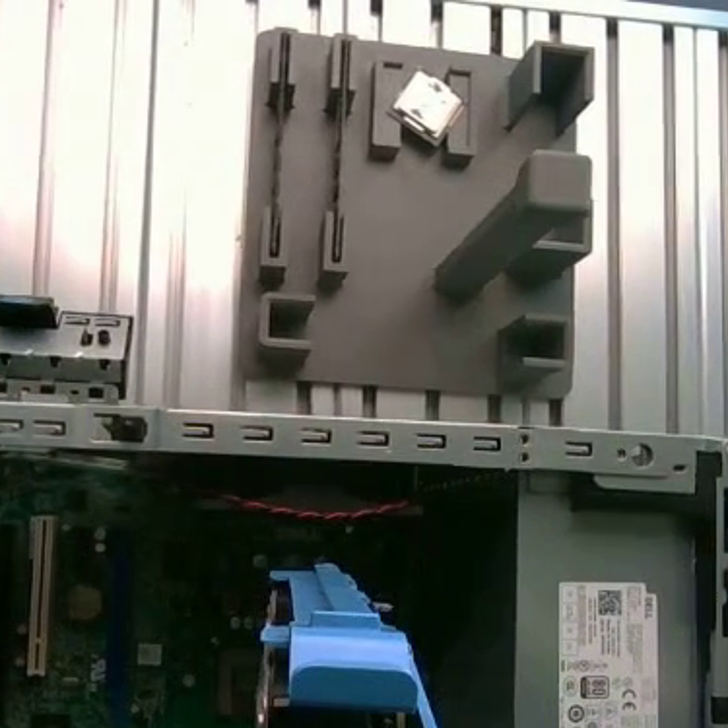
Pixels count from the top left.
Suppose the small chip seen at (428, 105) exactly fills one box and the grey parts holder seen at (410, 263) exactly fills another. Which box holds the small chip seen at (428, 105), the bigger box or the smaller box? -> The smaller box
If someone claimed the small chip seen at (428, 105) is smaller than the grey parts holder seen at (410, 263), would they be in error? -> No
